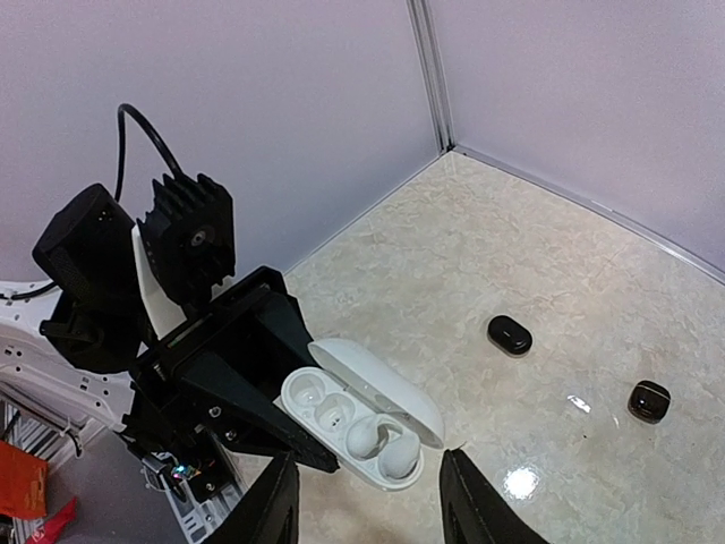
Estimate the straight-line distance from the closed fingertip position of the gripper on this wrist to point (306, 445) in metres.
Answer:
0.060

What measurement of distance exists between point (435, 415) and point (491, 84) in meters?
0.684

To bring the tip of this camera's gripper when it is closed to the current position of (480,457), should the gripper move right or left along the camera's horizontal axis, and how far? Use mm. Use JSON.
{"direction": "right", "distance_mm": 137}

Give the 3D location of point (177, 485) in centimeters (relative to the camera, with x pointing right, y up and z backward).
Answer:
(-27.9, -32.0, -46.9)

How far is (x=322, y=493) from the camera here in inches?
16.84

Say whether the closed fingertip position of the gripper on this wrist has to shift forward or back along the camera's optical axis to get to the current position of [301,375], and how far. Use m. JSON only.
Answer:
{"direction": "forward", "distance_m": 0.061}

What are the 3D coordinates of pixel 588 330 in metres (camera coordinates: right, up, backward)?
(0.309, -0.082, -0.469)

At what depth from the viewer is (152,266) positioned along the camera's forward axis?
14.9 centimetres

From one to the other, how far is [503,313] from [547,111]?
36.4 cm

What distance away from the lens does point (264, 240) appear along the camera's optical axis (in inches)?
27.47

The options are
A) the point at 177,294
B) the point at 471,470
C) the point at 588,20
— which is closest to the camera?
the point at 471,470

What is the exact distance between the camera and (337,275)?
66.4cm

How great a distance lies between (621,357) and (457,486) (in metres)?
0.481

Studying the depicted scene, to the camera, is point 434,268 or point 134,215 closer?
point 134,215

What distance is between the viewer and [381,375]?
0.142m

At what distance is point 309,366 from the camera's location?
0.168m

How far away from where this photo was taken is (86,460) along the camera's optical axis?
528 mm

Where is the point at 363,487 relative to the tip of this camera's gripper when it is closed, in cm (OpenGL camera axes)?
(-0.3, -21.2, -32.9)

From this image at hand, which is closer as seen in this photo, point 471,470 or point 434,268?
point 471,470

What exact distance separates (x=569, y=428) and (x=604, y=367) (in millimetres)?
98

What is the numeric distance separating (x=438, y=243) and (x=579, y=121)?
32.4cm

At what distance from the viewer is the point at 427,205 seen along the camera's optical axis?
72.0cm

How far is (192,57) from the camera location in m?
0.456

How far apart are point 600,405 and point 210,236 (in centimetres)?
47.4

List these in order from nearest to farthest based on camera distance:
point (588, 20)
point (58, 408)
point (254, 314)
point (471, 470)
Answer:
point (471, 470)
point (254, 314)
point (588, 20)
point (58, 408)

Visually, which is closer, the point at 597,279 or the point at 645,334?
the point at 645,334

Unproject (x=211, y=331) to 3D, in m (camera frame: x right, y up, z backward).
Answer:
(-0.074, -0.029, -0.176)
